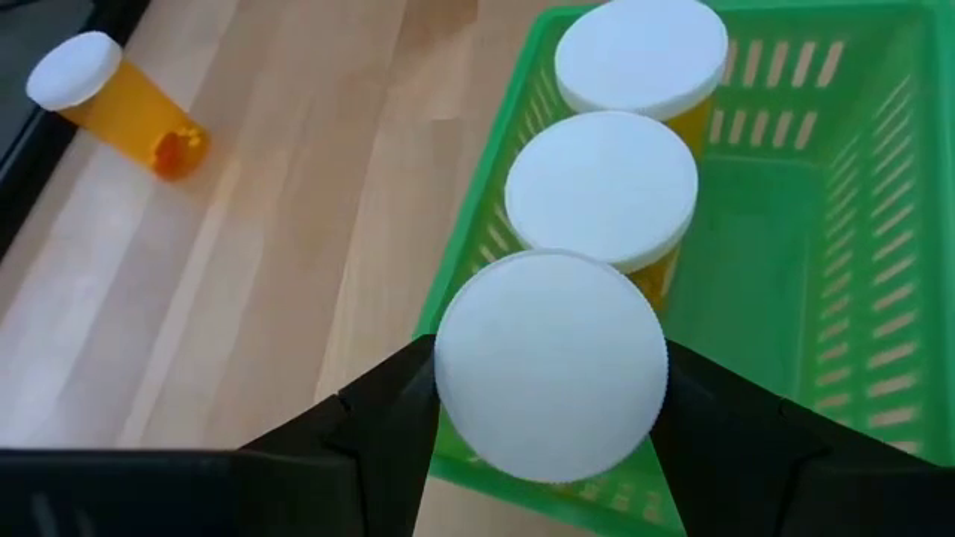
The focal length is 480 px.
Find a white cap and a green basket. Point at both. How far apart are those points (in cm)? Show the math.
White cap: at (552, 363), depth: about 9.2 cm
Green basket: at (813, 290), depth: about 15.5 cm
Offset in the image plane: about 9.5 cm
Depth offset = 15.5 - 9.2 = 6.3 cm
Straight-line distance = sqrt(offset in the image plane^2 + depth offset^2) = sqrt(9.5^2 + 6.3^2) = 11.4 cm
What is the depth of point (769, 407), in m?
0.07
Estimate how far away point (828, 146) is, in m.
0.17
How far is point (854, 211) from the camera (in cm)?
14.8
